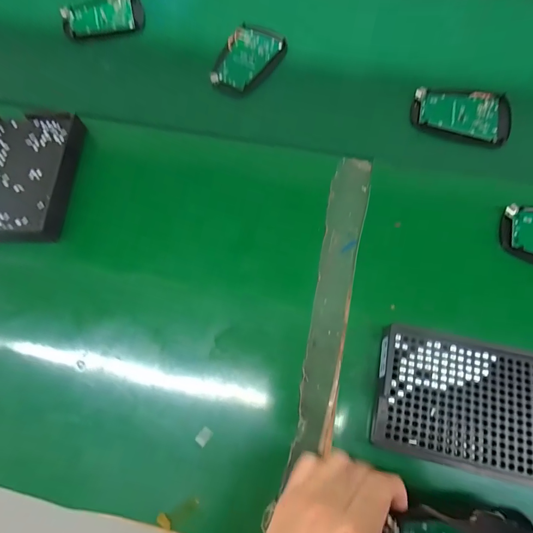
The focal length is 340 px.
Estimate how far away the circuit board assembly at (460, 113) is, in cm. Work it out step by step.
Endpoints: (411, 104), (511, 125)
Physical size ≈ 10.7 cm
Size in pixels = √((511 - 411)² + (125 - 104)²) = 102 px
Distance from the camera = focal length · physical size / size in pixels = 340 · 10.7 / 102 = 35.7 cm
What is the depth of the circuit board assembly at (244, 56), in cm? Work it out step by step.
Endpoints: (266, 29), (230, 95)
Physical size ≈ 8.6 cm
Size in pixels = √((266 - 230)² + (95 - 29)²) = 75 px
Distance from the camera = focal length · physical size / size in pixels = 340 · 8.6 / 75 = 39.0 cm
